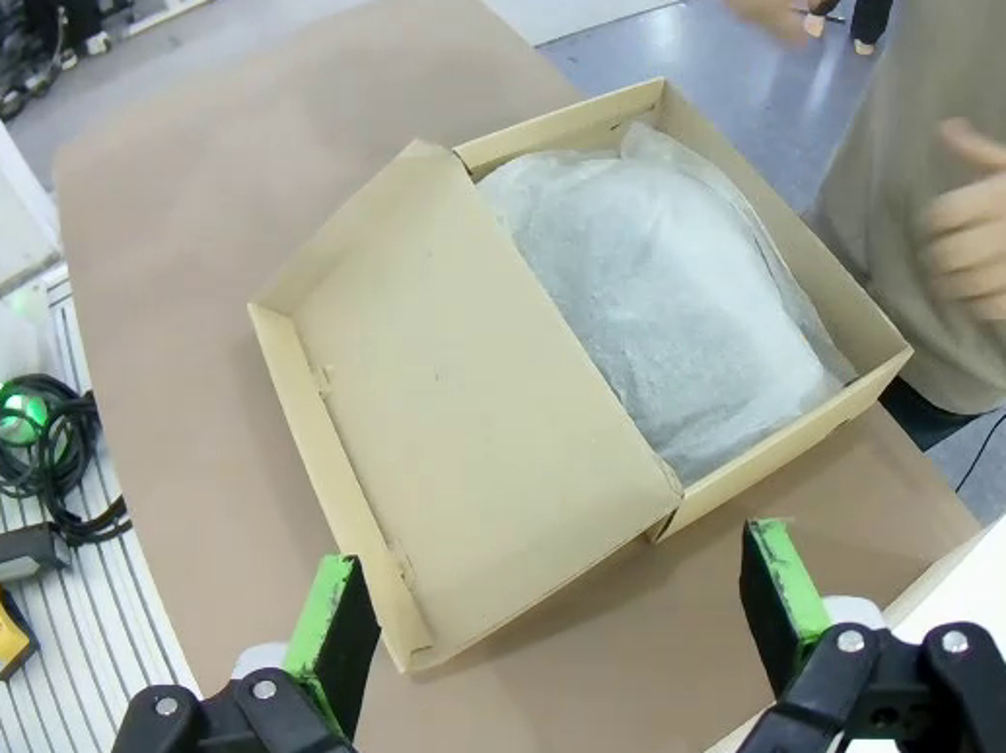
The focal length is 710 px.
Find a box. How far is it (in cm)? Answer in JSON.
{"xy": [477, 460], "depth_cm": 47.9}
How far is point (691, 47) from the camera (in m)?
2.390
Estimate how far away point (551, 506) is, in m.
0.440
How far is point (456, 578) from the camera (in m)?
0.481
